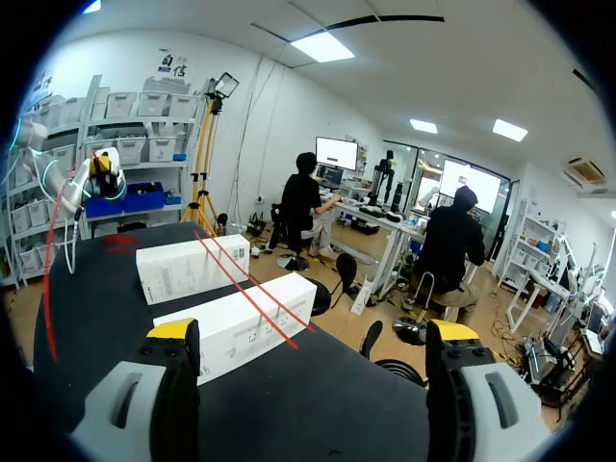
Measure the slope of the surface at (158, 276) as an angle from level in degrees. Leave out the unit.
90

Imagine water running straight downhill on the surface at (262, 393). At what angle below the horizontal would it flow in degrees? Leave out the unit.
0

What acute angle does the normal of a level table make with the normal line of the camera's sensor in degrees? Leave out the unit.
71

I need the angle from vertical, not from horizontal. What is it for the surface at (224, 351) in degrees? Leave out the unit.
2

